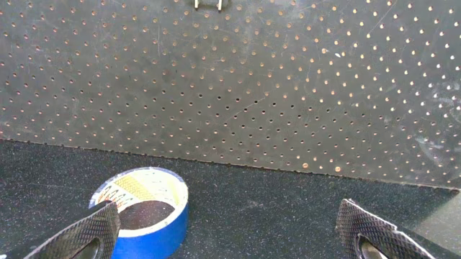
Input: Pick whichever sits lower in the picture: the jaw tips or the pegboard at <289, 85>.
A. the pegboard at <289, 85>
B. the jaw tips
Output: B
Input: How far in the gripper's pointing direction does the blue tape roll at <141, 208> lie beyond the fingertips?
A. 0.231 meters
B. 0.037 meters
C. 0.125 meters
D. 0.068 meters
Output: C
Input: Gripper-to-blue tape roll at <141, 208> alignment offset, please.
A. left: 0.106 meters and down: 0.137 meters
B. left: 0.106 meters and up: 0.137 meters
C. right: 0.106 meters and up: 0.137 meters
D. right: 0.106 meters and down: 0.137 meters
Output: A
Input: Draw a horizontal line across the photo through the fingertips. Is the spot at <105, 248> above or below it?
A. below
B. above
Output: A
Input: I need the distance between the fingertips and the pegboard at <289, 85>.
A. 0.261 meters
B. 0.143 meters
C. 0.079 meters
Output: A
